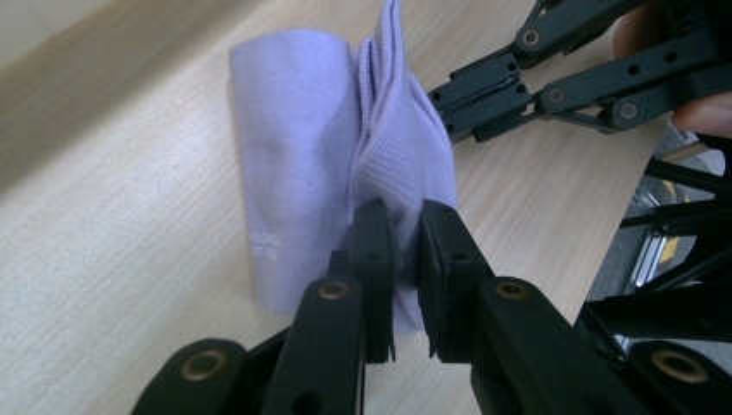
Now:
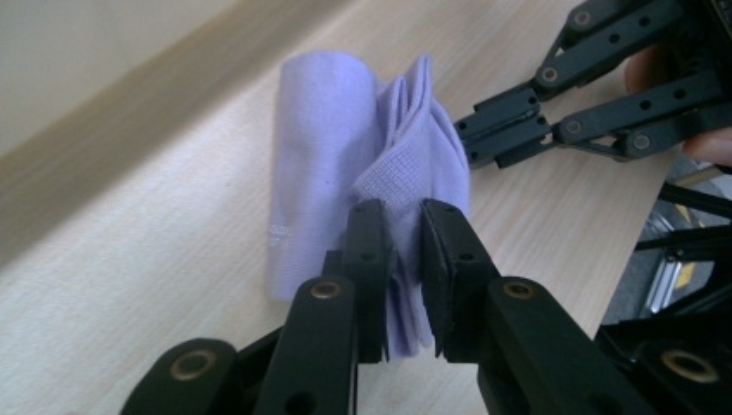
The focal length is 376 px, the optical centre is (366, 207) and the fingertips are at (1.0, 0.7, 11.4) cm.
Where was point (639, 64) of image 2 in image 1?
[629, 25]
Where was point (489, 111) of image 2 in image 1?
[465, 79]
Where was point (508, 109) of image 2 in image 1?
[486, 77]
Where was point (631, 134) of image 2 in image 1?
[617, 102]
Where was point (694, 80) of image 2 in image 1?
[687, 41]
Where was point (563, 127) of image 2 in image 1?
[545, 95]
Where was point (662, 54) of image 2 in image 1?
[651, 14]
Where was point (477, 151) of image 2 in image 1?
[452, 123]
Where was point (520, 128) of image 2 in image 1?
[499, 98]
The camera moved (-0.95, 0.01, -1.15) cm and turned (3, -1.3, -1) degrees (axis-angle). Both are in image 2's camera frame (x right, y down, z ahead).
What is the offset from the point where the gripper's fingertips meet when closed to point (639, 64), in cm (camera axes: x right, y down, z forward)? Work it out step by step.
In image 1: (629, 25)
Lens distortion: small, but the shift is too small to rely on once the turn is undone
Estimated depth ≈ 15.8 cm
Right of the camera ≈ 11.6 cm
Down from the camera ≈ -6.1 cm
Offset = (right, down, depth) - fingertips = (11.6, -6.1, 15.8) - (1.0, 0.7, 11.4) = (10.6, -6.8, 4.4) cm
Is that point where the fingertips would close? no
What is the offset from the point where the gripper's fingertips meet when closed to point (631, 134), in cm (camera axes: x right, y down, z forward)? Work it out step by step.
In image 1: (617, 102)
Lens distortion: small
Corrected for the turn = (617, 102) rotated by (-3, 1.3, 1) degrees = (628, 126)
Shift in y = 126 - 134 = -8 px, too small to triangulate
Estimated depth ≈ 13.2 cm
Right of the camera = (x - centre x) · depth / focal length = (631 - 366) · 13.2 / 376 = 9.3 cm
Down from the camera = (y - centre y) · depth / focal length = (134 - 207) · 13.2 / 376 = -2.6 cm
Offset = (right, down, depth) - fingertips = (9.3, -2.6, 13.2) - (1.0, 0.7, 11.4) = (8.3, -3.3, 1.8) cm
Is that point where the fingertips would close? no
